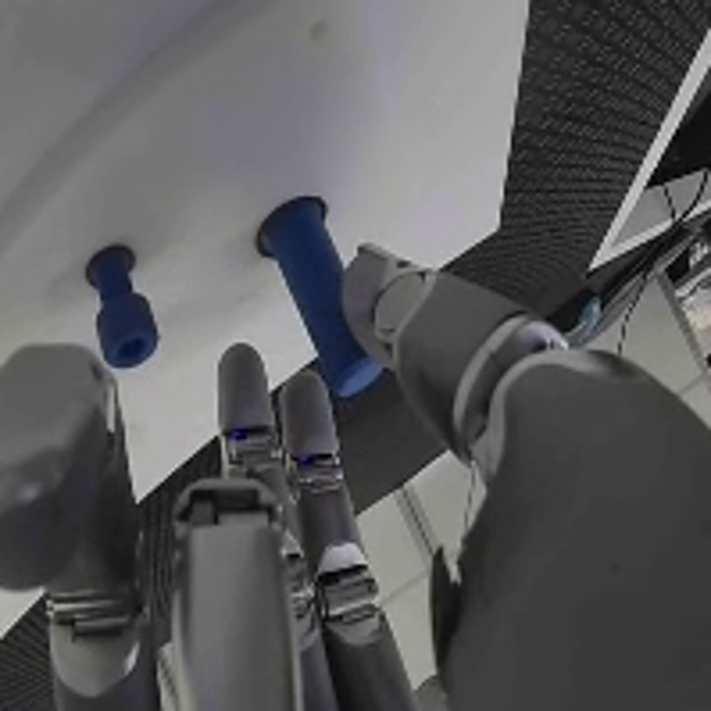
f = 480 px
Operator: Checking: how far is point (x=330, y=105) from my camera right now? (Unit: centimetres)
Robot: 12 cm.
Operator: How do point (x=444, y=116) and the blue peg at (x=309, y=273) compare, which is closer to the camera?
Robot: The blue peg at (x=309, y=273).
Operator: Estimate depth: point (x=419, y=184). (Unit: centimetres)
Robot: 17 cm.
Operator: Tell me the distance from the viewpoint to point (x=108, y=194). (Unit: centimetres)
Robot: 10 cm.
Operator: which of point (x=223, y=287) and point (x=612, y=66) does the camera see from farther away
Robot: Point (x=612, y=66).
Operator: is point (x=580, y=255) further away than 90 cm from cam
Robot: No.
